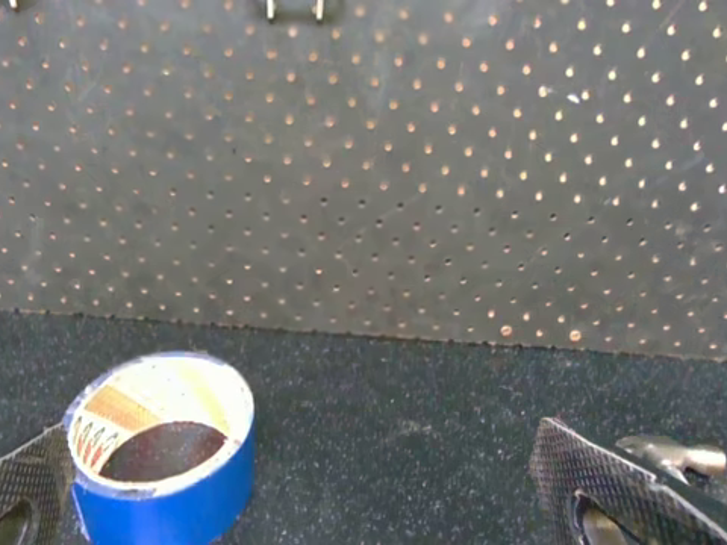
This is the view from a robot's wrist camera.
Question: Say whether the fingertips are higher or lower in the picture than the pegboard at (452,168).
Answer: lower

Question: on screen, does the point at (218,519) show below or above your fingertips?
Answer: below

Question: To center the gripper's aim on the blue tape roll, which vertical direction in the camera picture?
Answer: down

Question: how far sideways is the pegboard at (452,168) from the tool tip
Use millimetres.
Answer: right 91 millimeters

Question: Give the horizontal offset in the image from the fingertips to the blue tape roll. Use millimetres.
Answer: left 53 millimeters

